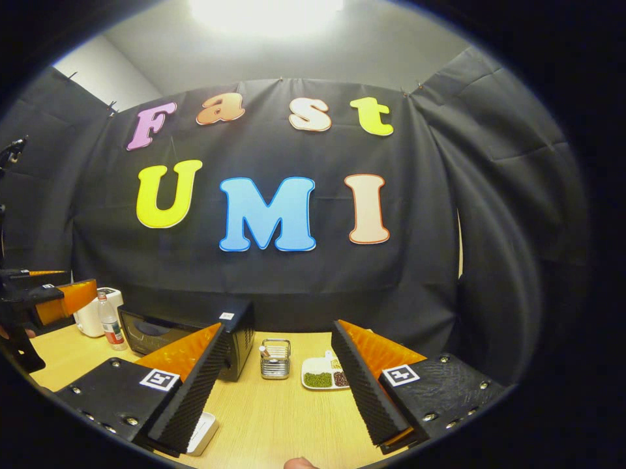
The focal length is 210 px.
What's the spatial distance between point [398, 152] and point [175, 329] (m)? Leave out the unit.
1.080
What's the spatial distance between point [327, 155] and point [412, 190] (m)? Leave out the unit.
0.391
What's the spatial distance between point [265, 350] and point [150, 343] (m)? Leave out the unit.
0.306
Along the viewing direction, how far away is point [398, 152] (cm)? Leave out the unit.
83.1
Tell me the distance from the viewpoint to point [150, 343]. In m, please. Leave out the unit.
0.336
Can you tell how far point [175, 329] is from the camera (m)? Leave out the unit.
0.341
